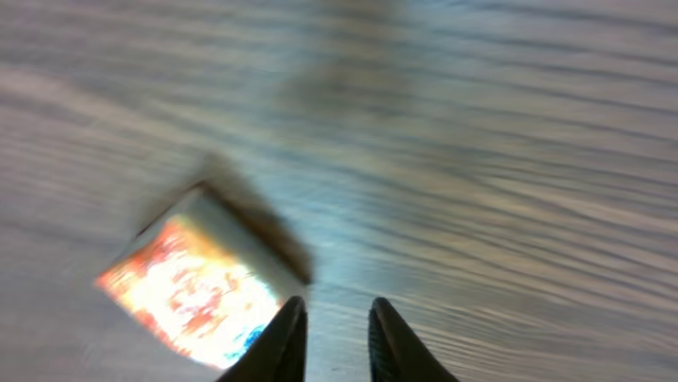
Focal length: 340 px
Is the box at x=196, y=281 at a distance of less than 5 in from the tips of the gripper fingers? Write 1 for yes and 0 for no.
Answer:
1
